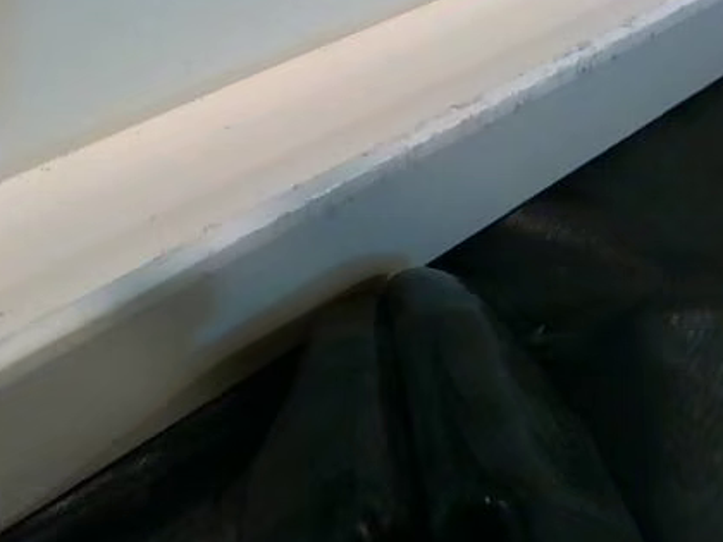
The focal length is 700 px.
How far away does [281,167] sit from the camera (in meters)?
0.133

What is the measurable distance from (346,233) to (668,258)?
0.059m

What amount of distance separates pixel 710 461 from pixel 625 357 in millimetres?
15

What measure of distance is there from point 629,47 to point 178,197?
0.079 metres

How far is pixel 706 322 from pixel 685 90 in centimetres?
6.5

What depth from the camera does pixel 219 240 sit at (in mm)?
65

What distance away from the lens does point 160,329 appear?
0.068 meters

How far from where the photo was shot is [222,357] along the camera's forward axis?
0.277 ft

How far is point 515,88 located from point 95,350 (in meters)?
0.053

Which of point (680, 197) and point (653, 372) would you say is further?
point (680, 197)

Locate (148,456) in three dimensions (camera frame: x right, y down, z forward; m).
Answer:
(-0.026, 0.023, 0.086)

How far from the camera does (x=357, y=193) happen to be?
0.241 ft

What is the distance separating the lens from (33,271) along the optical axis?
111 millimetres

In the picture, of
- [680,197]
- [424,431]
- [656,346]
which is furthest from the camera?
[680,197]

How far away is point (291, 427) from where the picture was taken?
0.067m

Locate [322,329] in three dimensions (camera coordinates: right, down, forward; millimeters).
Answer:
(-4, 7, 79)

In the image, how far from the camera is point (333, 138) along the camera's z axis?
14.0cm

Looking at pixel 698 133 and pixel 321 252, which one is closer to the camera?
pixel 321 252

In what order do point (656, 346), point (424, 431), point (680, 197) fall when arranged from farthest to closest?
point (680, 197) > point (656, 346) > point (424, 431)

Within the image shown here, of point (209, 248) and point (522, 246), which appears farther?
point (522, 246)

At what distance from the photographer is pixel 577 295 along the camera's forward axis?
0.337 ft

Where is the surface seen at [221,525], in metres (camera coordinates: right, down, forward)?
(-0.016, 0.029, 0.081)
